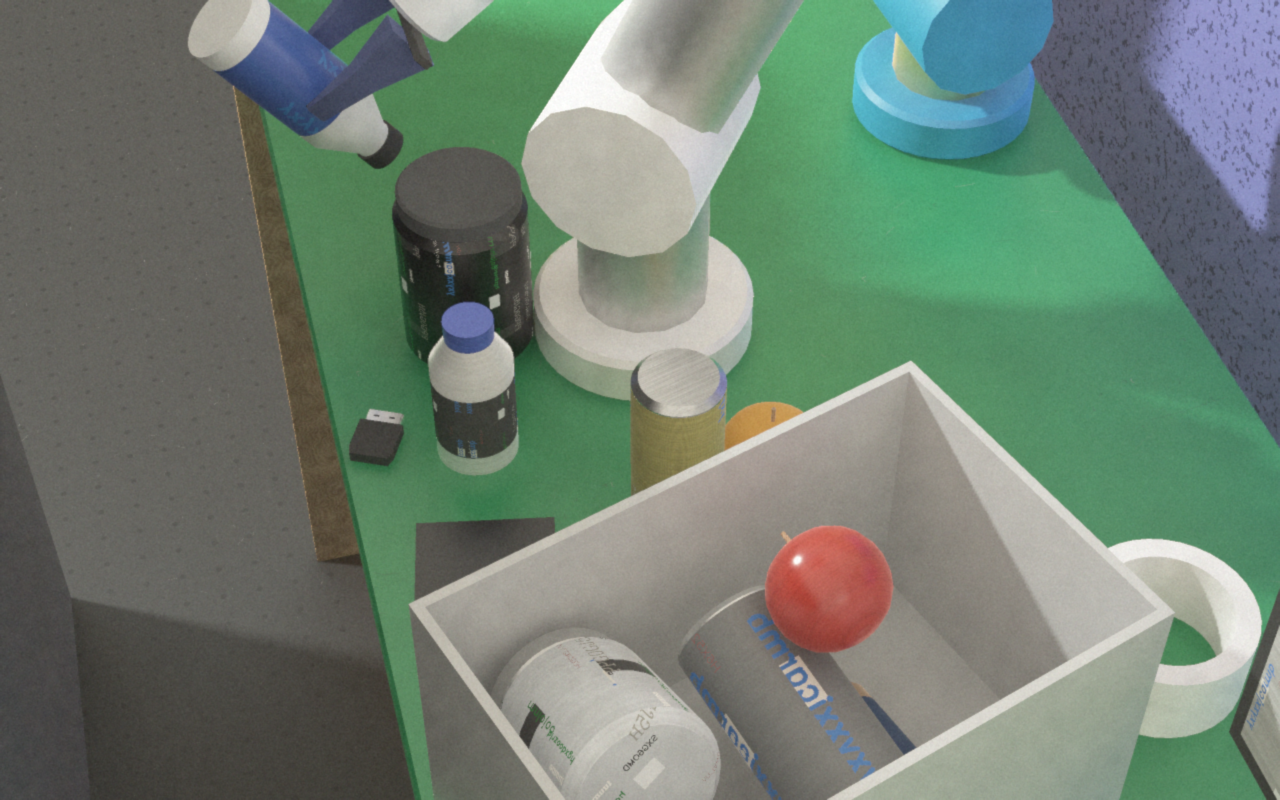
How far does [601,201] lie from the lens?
119.9cm

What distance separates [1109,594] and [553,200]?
0.411 m

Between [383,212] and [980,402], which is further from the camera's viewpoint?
[383,212]

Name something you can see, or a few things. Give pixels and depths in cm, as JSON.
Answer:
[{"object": "can", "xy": [782, 703], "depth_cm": 100.4}, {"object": "plug", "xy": [377, 438], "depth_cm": 126.5}]

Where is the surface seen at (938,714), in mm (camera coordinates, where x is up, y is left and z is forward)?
(-173, -164, 1128)

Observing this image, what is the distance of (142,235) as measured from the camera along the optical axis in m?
2.741

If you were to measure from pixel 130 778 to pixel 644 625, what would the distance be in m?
1.216

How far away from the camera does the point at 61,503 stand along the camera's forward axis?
7.908 ft

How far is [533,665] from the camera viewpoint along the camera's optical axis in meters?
1.007

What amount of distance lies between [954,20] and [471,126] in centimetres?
35.6

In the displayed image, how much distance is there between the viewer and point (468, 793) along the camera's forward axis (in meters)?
1.017

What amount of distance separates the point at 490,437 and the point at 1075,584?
1.245 feet

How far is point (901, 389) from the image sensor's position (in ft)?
3.557

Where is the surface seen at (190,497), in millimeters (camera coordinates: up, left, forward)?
(-115, 528, 2417)

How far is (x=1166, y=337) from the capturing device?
133.9cm

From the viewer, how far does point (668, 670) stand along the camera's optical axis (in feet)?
3.706

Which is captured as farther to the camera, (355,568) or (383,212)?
(355,568)

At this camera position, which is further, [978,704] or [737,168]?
[737,168]
